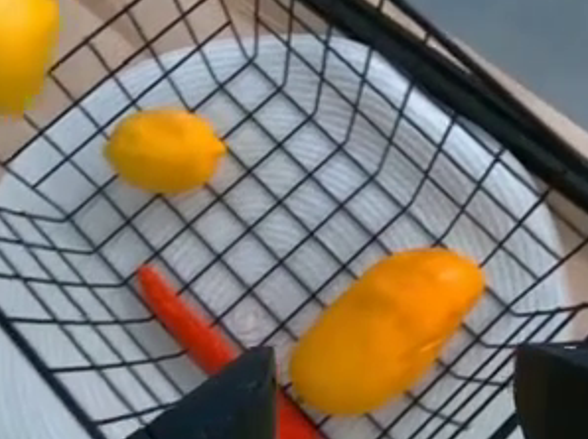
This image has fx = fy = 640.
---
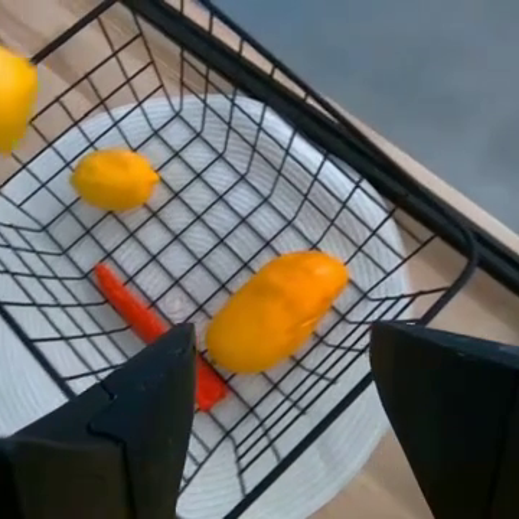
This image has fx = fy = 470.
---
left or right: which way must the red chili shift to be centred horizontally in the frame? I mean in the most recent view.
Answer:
Right.
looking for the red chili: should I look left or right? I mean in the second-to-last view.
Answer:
Left.
